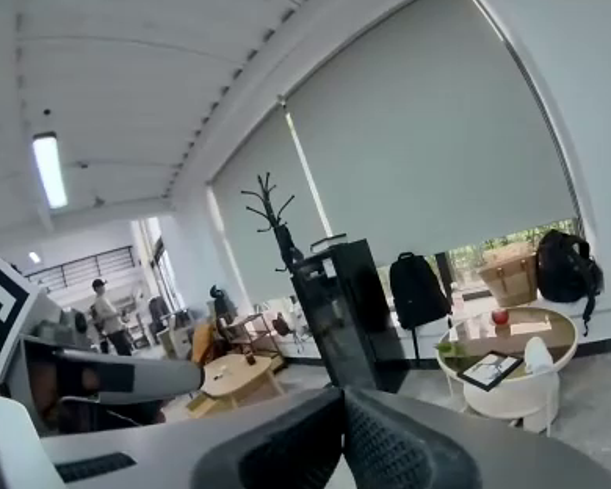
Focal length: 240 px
the spot at (x=204, y=144) camera range	2.8 m
the spot at (x=549, y=364) or the spot at (x=484, y=174) in front	the spot at (x=549, y=364)
more distant: the spot at (x=232, y=398) or the spot at (x=478, y=334)	the spot at (x=232, y=398)
distance camera to the spot at (x=270, y=354)	2.7 m
